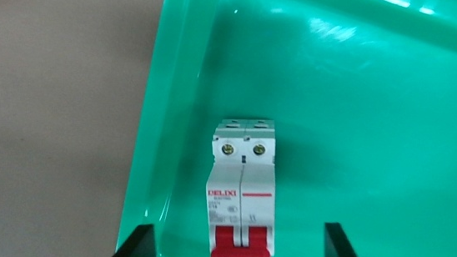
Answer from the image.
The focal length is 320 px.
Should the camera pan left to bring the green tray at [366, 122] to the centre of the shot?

no

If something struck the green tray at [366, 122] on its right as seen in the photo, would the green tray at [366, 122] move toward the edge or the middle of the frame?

the middle

